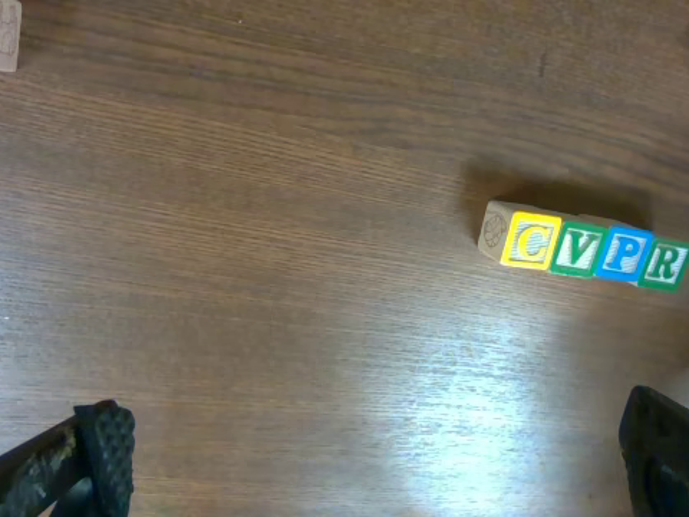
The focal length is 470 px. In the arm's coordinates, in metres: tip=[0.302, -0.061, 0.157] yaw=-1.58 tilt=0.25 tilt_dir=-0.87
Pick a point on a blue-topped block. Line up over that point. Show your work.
Blue-topped block: at (627, 243)
Where the gripper would land: (302, 232)
Offset right in the image ~ 0.180 m
Offset up in the image ~ -0.006 m
Image right, in the arm's axes = (cos(yaw), sin(yaw)) = (cos(-1.58), sin(-1.58)) = (-0.009, -1.000)
Image up, in the arm's axes = (-sin(yaw), cos(yaw)) = (1.000, -0.009)
Move = offset right * image right + offset up * image up = 0.180 * (-0.009, -1.000) + (-0.006) * (1.000, -0.009) = (-0.008, -0.180) m
Target = tip + move = (0.302, -0.061) + (-0.008, -0.180) = (0.294, -0.241) m
Length of the move = sqrt((-0.008)**2 + (-0.180)**2) = 0.180 m
Lined up already (within 0.02 m)? 0.180 >= 0.02, so no
